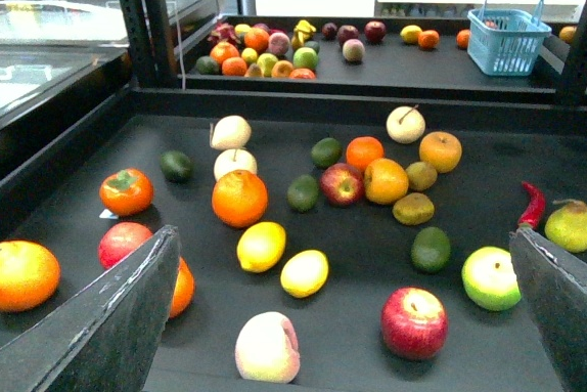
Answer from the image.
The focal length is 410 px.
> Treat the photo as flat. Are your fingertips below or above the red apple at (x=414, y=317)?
above
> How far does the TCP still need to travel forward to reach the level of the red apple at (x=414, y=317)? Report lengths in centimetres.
25.1 centimetres
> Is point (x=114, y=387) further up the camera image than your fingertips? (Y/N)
N
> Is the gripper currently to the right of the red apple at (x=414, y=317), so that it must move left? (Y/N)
N
